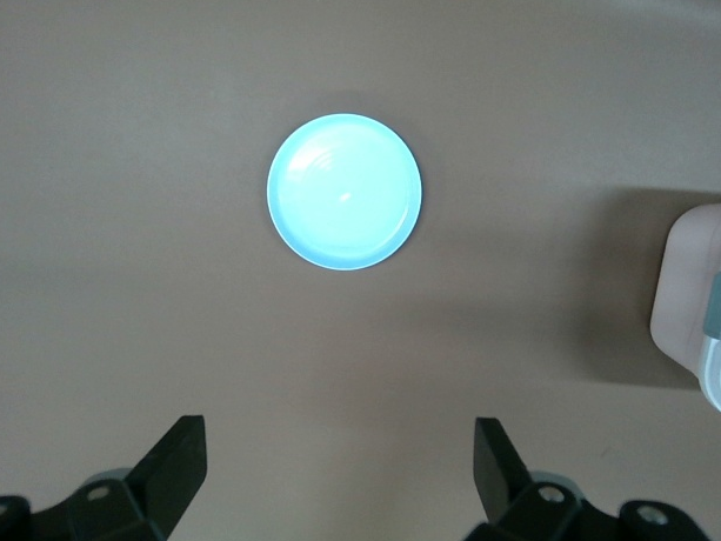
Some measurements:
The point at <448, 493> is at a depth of 63.5 centimeters.
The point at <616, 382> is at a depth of 59.8 centimeters.
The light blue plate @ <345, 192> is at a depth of 56.0 centimeters.
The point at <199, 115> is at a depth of 55.4 centimeters.
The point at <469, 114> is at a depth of 54.4 centimeters.
